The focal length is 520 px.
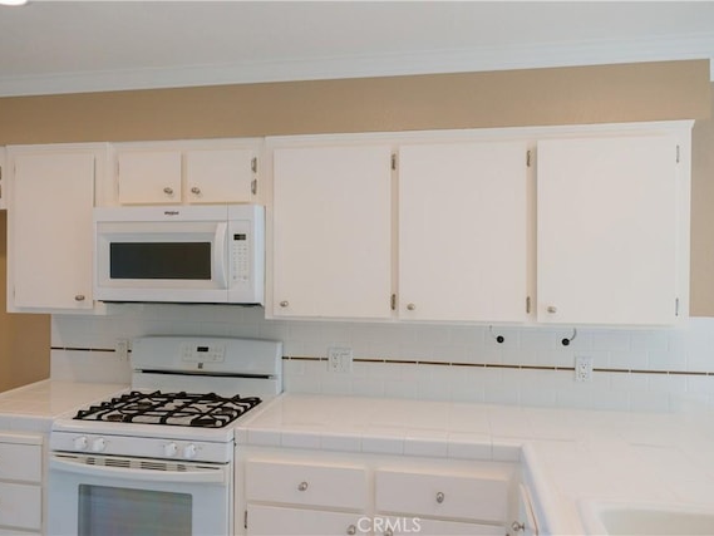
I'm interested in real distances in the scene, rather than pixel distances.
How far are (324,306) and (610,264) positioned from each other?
1.13m

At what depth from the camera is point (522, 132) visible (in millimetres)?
2078

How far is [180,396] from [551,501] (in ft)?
5.50

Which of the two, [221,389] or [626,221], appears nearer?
[626,221]

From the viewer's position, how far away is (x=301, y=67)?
222cm

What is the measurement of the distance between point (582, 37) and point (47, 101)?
92.3 inches

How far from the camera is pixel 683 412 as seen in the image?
2.21 meters

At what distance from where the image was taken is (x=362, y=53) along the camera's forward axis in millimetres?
2135

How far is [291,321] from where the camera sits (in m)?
2.51

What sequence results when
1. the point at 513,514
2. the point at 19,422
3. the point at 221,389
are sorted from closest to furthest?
the point at 513,514 → the point at 19,422 → the point at 221,389

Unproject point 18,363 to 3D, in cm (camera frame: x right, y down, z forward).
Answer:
(-181, 51, 279)

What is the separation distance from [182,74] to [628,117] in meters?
1.86

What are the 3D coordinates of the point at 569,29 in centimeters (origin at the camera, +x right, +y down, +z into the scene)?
(78, -87, 192)

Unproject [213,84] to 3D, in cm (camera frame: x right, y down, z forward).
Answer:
(-63, -81, 231)

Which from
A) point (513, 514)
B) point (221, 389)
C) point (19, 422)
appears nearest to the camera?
point (513, 514)

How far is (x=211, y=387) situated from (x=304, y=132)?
1.26m

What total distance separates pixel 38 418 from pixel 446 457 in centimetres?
159

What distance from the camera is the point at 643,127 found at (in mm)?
2005

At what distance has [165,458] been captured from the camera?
6.29 feet

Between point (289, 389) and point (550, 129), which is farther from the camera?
point (289, 389)

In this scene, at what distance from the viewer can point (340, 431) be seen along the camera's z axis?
1911 millimetres

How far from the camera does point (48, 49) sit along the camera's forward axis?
2.12 metres

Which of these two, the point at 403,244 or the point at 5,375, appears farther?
the point at 5,375
